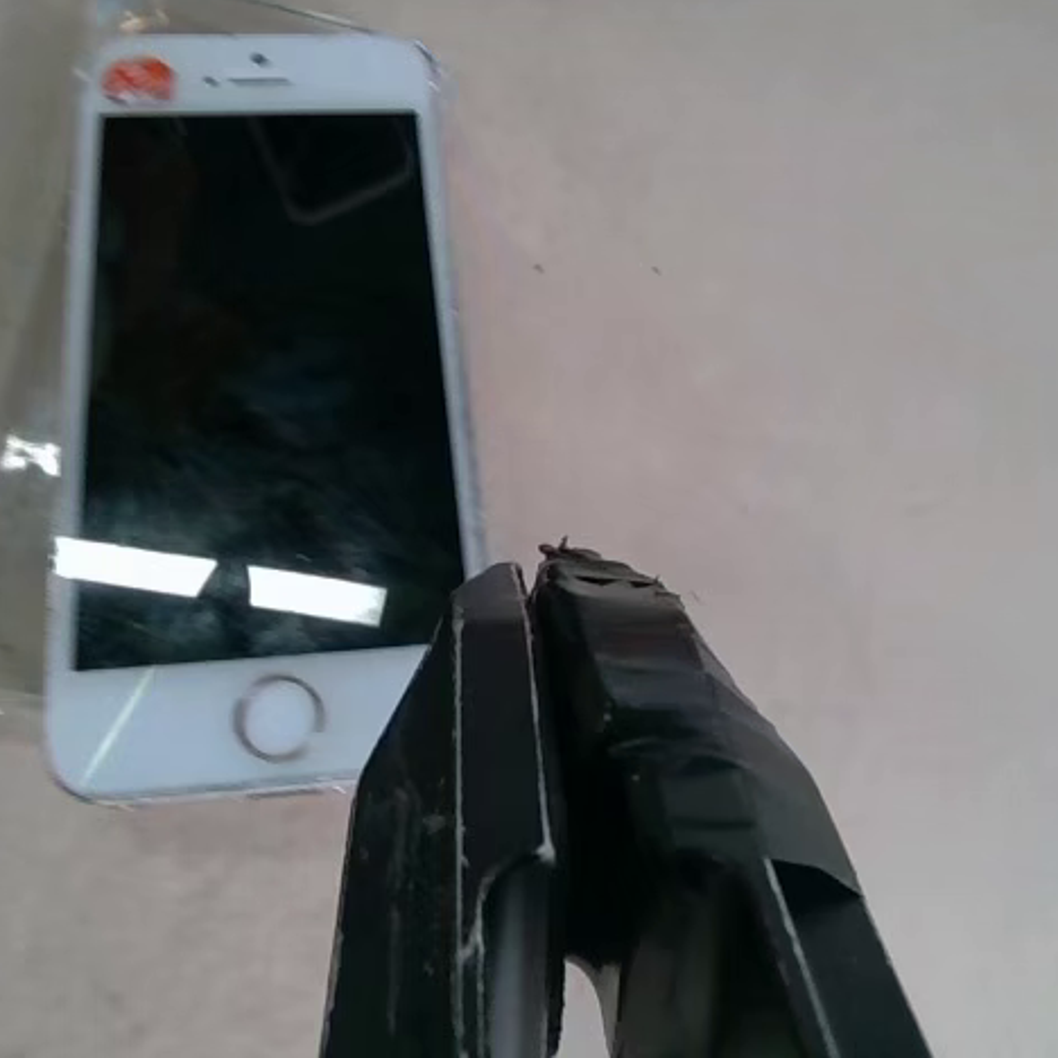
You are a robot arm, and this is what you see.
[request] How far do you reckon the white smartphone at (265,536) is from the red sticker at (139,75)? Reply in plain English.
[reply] As the crow flies, the white smartphone at (265,536) to the red sticker at (139,75) is 7.9 centimeters.
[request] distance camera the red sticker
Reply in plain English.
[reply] Seen from the camera, the red sticker lies at a depth of 14.1 centimeters.
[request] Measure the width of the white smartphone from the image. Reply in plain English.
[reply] The estimated width of the white smartphone is 5.7 centimeters.
